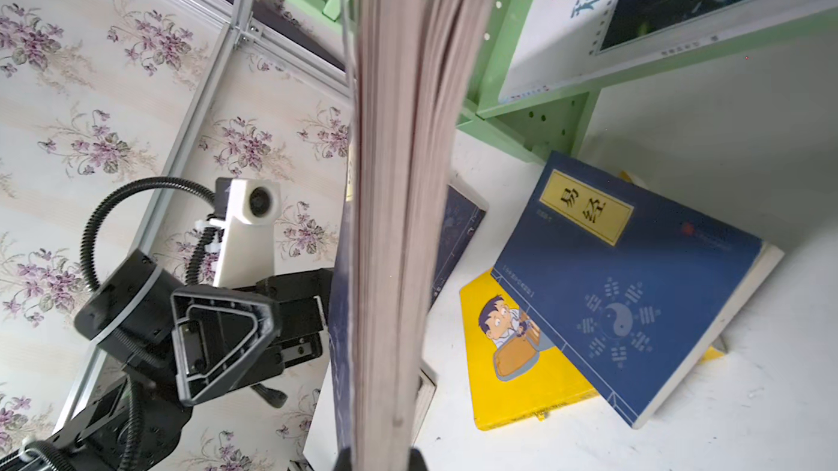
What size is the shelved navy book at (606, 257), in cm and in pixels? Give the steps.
Real size ≈ 18.1 cm
Endpoints: (531, 195), (710, 342)
Apparent size = √((710 - 531)² + (342 - 195)²) = 232 px
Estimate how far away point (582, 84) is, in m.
0.252
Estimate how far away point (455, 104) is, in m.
0.068
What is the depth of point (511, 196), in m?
0.478
